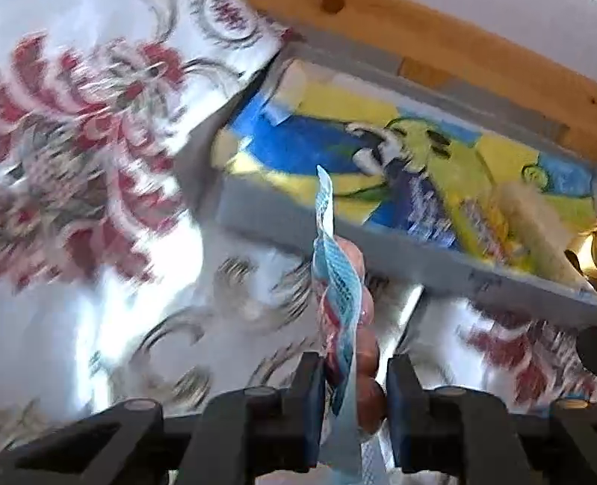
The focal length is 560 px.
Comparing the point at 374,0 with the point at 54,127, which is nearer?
the point at 54,127

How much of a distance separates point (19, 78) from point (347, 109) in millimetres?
301

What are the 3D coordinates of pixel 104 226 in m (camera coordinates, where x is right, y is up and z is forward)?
(-0.109, 0.008, 0.297)

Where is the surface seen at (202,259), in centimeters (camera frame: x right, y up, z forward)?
(-6.0, -1.1, 34.3)

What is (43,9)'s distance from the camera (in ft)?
1.02

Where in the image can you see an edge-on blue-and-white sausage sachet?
(341, 306)

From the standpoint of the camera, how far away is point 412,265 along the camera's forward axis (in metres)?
0.33

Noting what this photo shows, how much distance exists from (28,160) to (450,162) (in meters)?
0.36

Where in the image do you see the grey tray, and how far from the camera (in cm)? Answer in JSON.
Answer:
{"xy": [412, 272], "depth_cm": 33.5}

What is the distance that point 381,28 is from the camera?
0.49m

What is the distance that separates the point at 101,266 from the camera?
28.9 centimetres

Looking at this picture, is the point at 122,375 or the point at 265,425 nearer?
the point at 265,425

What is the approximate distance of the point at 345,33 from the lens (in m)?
0.50

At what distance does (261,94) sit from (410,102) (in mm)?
182

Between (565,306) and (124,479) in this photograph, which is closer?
(124,479)

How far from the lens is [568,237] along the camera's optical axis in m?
0.39

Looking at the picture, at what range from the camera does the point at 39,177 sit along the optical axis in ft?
0.93

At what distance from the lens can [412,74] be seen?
0.52 m

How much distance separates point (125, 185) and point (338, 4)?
0.954 feet
